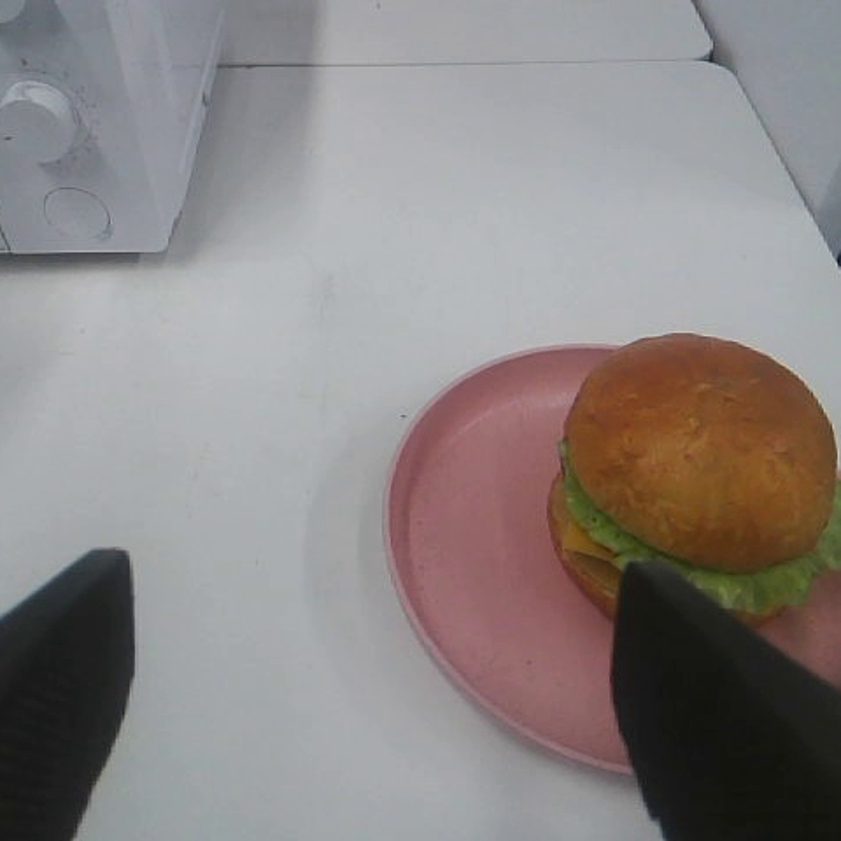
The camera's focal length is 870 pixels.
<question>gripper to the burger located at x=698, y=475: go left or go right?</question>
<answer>right</answer>
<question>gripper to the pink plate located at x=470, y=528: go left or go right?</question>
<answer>right</answer>
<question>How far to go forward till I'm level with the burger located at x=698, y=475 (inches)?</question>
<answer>7.2 in</answer>
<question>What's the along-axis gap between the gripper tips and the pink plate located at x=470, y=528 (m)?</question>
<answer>0.249 m</answer>
